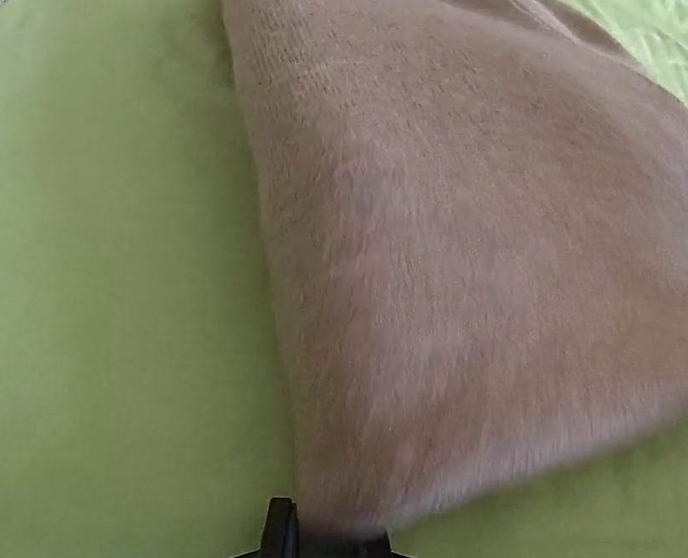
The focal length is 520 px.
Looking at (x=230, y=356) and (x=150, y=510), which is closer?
(x=150, y=510)

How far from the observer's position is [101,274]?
159mm

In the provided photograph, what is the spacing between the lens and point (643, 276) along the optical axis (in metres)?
0.157

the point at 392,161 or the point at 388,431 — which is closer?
the point at 388,431

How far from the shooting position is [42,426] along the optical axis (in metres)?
0.125

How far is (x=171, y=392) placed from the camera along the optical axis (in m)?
0.136

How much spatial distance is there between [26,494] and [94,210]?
10.5 centimetres

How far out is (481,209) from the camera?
0.488 ft

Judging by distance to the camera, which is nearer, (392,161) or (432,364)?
(432,364)

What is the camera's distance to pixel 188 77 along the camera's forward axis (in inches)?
9.56

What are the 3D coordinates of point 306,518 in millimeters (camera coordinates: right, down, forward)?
(-8, 53, 107)

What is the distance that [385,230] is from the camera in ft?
0.443

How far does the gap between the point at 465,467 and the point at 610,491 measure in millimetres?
68

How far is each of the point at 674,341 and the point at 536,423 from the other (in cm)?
6.9

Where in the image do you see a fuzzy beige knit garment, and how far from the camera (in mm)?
(469, 221), 145 mm

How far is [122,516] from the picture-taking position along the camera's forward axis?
11.4 cm

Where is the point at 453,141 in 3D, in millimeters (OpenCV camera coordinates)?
(34, -44, 161)

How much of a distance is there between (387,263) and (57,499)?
0.344 feet
